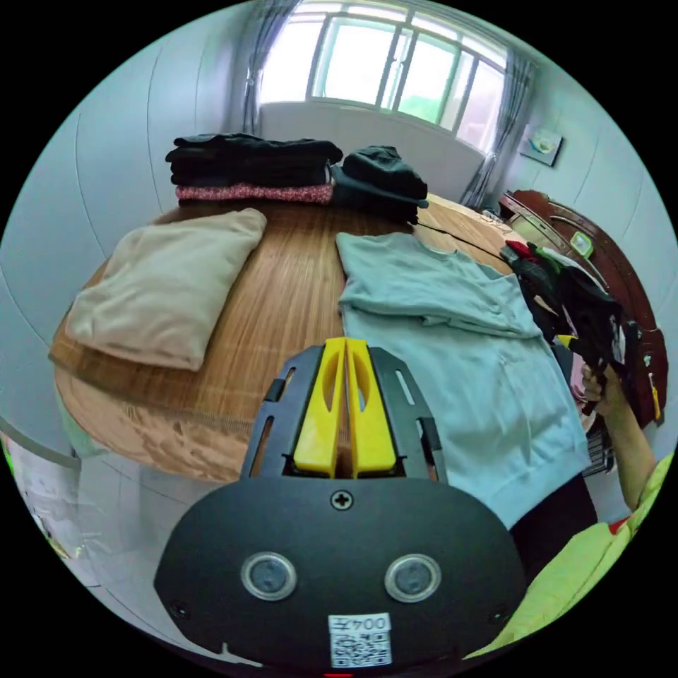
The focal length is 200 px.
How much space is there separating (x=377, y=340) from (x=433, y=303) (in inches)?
6.21

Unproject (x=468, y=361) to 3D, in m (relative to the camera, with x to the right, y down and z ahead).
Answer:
(0.232, 0.029, 0.320)

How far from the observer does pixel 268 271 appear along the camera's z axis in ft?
1.26

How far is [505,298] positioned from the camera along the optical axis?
1.687ft

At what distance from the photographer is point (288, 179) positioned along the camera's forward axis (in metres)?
0.52

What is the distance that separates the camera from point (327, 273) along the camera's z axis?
410mm

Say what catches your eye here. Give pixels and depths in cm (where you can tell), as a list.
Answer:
- folded beige garment (169, 282): 22.4 cm
- wide window (388, 71)
- yellow-green sleeve (586, 564)
- wooden bench (282, 297): 34.9 cm

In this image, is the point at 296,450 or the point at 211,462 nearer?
the point at 296,450

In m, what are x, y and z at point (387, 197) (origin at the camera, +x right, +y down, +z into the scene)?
(0.164, -0.523, 0.580)

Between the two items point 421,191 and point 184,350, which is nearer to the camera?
point 184,350

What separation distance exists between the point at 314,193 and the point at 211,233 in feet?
1.34

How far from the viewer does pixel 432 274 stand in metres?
0.47

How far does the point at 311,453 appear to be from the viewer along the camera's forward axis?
2.54 inches

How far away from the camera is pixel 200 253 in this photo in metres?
0.28

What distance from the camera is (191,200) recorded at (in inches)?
19.99

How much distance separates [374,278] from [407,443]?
37.3 cm

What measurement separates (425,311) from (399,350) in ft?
0.36

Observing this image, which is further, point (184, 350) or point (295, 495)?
point (184, 350)
